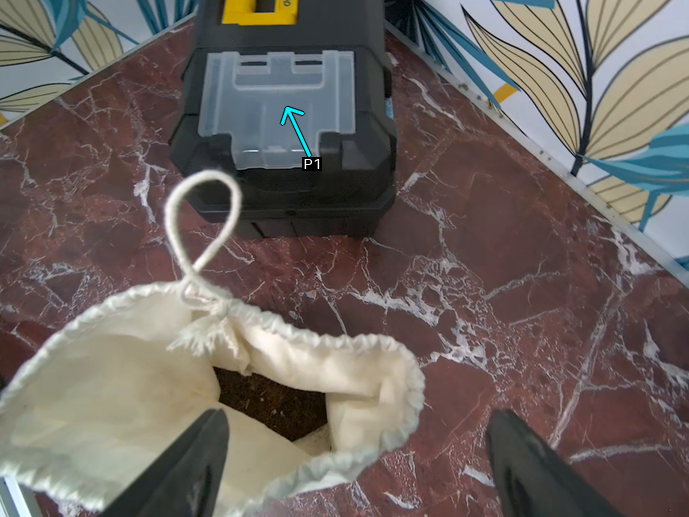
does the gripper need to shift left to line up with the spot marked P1 yes
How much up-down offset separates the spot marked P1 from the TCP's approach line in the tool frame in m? 0.059 m up
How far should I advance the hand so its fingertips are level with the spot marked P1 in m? 0.225 m
